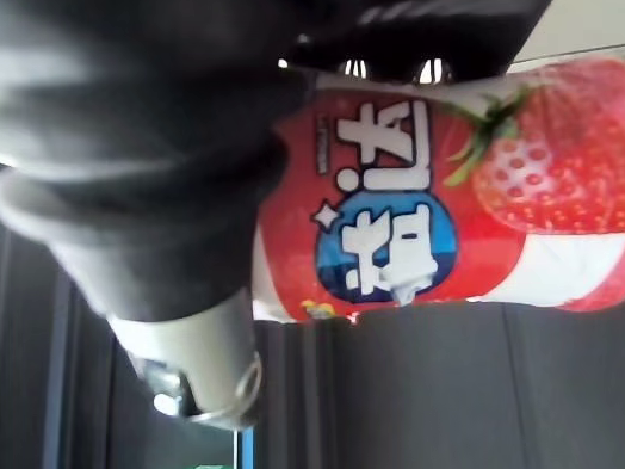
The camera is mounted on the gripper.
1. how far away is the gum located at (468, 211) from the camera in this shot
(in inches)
3.1
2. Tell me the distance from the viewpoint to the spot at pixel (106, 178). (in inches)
2.1
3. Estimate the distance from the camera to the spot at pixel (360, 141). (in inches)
3.1
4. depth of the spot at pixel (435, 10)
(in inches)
2.8
